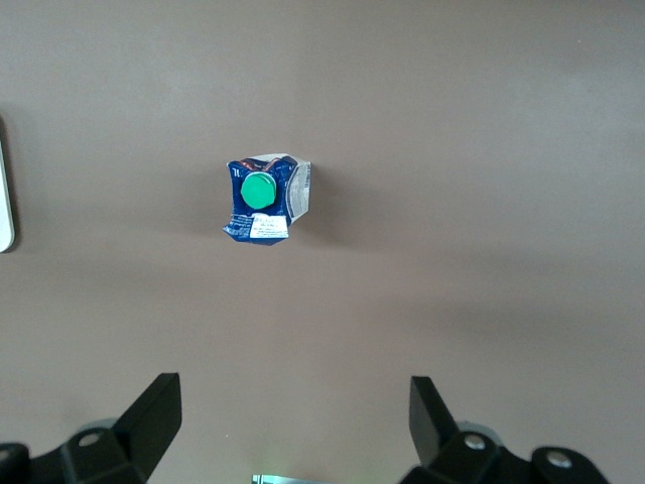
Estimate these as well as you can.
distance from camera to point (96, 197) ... 57.2 cm
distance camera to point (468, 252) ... 56.5 cm
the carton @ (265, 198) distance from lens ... 35.8 cm
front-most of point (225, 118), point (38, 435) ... point (225, 118)
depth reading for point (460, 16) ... 49.3 cm
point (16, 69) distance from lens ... 53.4 cm
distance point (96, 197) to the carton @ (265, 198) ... 35.6 cm
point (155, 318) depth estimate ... 61.3 cm
